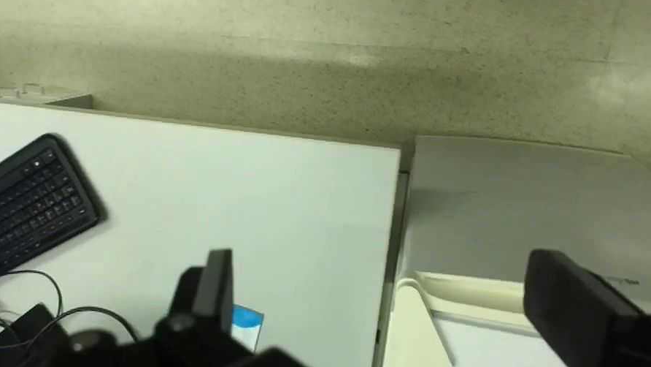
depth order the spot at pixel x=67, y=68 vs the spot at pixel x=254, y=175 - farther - The spot at pixel x=67, y=68.
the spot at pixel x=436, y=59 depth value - 57.4 in.
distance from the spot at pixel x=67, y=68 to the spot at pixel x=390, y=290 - 57.5 in.
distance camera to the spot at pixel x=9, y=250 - 38.5 in.
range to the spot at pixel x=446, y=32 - 56.5 in.
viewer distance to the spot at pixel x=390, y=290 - 29.8 in.
